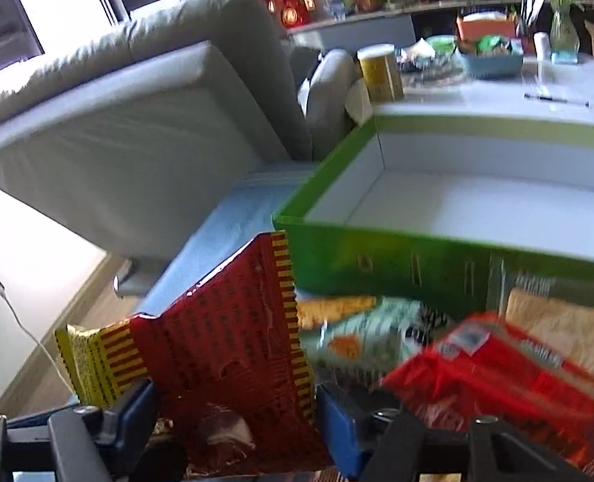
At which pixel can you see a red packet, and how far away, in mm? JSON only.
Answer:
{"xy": [502, 383], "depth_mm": 157}

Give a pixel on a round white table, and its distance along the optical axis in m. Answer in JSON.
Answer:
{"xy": [532, 94], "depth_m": 0.835}

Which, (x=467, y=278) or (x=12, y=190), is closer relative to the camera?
(x=467, y=278)

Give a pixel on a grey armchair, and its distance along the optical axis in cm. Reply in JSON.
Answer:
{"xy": [140, 136], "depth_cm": 61.4}

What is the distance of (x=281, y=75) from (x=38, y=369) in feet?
3.379

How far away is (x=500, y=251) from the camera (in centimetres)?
24.5

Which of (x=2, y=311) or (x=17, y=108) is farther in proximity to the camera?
(x=2, y=311)

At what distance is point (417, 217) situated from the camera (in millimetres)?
406

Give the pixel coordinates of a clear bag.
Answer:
[593, 341]

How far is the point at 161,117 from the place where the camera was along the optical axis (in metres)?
0.579

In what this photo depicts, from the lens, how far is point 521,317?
0.693 feet

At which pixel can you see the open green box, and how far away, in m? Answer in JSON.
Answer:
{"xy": [382, 256], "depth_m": 0.305}

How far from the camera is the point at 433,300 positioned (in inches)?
11.71

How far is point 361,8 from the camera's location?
219.1 centimetres

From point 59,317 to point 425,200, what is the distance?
1.188m

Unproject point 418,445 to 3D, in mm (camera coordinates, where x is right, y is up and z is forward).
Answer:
(25, -39, 79)

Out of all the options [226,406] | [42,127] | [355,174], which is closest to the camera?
[226,406]

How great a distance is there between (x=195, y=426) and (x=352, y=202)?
338 millimetres

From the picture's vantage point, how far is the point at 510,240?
345 mm

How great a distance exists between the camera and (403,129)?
0.456m

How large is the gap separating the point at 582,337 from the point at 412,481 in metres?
0.179

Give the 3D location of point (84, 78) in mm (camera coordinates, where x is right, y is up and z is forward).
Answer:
(-327, 267, 622)
